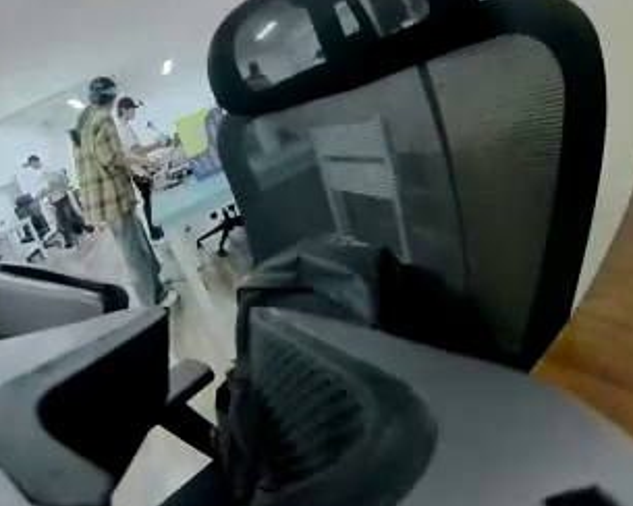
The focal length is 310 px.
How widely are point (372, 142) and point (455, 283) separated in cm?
19.6

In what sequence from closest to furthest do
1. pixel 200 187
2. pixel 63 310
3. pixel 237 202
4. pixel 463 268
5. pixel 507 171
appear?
pixel 63 310, pixel 507 171, pixel 463 268, pixel 237 202, pixel 200 187

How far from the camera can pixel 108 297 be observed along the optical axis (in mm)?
164

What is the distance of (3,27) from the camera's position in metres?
1.72

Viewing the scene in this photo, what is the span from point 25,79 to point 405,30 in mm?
4674

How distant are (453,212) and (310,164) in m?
0.20

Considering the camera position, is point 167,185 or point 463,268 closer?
point 463,268

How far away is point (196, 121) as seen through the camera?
50.76 inches

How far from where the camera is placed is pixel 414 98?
33.3 cm

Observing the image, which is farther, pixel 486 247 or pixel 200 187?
pixel 200 187

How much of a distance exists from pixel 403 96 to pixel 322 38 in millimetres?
119

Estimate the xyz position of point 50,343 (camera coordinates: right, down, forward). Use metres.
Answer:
(-0.058, 0.026, 0.058)

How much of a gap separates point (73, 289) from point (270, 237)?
39.3 cm

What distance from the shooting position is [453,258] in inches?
15.17

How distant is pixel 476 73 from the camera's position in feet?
0.92

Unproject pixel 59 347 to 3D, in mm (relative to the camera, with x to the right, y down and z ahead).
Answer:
(-55, 26, 58)

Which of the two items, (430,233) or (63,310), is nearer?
(63,310)

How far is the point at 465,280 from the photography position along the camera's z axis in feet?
1.26

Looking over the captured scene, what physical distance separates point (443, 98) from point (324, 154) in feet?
0.57

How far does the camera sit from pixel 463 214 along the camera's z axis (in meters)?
0.36

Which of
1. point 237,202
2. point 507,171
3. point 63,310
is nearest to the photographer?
point 63,310

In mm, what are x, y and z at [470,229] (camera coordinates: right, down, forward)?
(172, -19, 362)

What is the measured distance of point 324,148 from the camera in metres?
0.43
